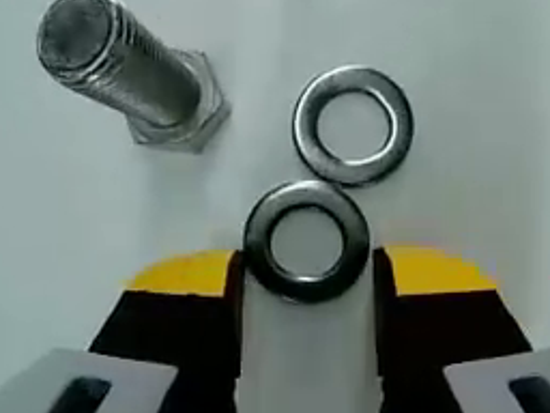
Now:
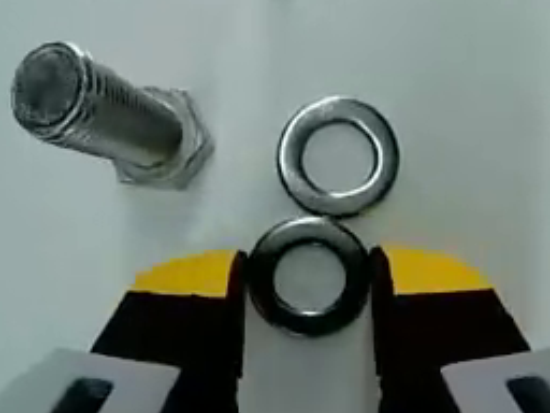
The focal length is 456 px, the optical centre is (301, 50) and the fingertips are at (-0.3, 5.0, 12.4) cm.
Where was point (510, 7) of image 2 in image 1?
out of view
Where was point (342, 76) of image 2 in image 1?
[359, 47]
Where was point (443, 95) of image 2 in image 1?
[457, 72]
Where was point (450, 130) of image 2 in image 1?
[459, 111]
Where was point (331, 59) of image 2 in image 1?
[349, 31]
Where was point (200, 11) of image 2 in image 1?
out of view
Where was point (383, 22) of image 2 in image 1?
out of view
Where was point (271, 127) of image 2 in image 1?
[287, 95]
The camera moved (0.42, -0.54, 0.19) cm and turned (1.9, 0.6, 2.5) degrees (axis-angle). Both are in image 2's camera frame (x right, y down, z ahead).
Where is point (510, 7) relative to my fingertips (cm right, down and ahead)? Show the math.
Match in image 1: out of view, so can't triangulate
Depth by eye ≈ 14.8 cm
Right of the camera ≈ 7.3 cm
Down from the camera ≈ -1.5 cm
From the fingertips = (right, down, depth) - fingertips = (7.3, -1.5, 14.8) - (-0.3, 5.0, 12.4) = (7.6, -6.5, 2.4) cm
Between the fingers? no
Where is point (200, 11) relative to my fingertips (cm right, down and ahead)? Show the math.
Match in image 1: out of view, so can't triangulate
Depth by eye ≈ 15.1 cm
Right of the camera = (x - centre x) * depth / focal length = (200 - 301) * 15.1 / 456 = -3.3 cm
Down from the camera = (y - centre y) * depth / focal length = (11 - 50) * 15.1 / 456 = -1.3 cm
From the fingertips = (right, down, depth) - fingertips = (-3.3, -1.3, 15.1) - (-0.3, 5.0, 12.4) = (-3.0, -6.3, 2.7) cm
Between the fingers? no
